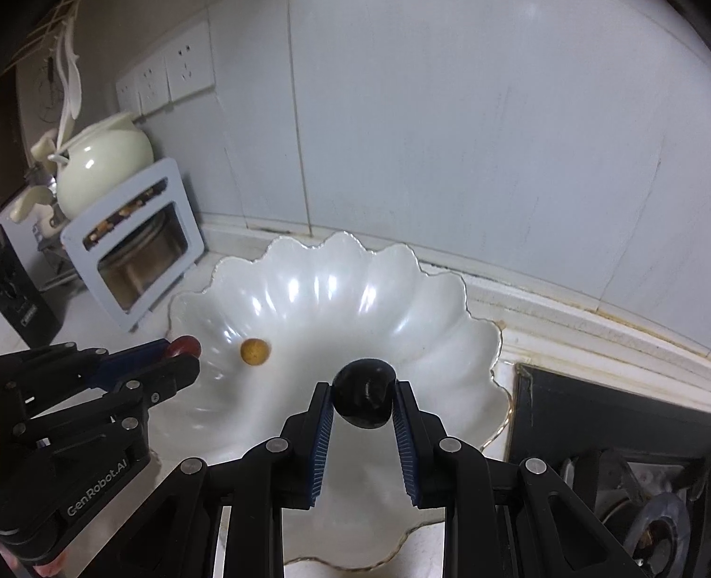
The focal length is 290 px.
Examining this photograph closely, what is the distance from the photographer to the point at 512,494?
0.174 ft

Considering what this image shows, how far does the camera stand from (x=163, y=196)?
0.301 metres

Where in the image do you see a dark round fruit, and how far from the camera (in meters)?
(365, 393), 0.107 meters

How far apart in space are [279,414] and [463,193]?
0.247 meters

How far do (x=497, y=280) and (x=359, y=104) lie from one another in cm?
21.6

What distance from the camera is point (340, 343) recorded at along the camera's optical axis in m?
0.271

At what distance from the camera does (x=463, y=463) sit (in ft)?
0.198

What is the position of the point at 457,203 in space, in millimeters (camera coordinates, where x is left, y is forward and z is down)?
(-91, 244, -78)

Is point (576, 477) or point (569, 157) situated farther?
point (569, 157)

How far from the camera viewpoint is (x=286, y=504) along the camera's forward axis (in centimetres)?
5.8

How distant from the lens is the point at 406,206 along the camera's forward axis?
0.879ft

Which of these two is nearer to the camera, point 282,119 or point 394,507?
point 394,507

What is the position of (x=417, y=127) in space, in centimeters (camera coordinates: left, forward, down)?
(-5.1, 21.2, -13.6)

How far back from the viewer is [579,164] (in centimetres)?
16.6

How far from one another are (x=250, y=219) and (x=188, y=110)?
0.180 m

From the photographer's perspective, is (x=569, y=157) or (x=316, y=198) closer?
(x=569, y=157)

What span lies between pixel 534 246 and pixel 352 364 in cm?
21.6

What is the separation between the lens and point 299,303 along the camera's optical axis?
0.288m
